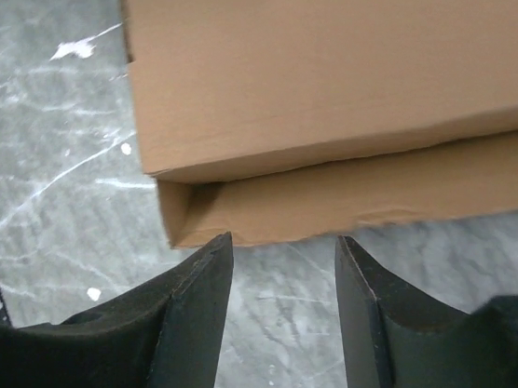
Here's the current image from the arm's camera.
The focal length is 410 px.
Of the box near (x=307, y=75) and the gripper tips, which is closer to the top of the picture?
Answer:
The box near (x=307, y=75).
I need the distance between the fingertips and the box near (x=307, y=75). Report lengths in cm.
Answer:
Around 9.2 cm.
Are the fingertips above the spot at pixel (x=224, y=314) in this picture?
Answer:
Yes.
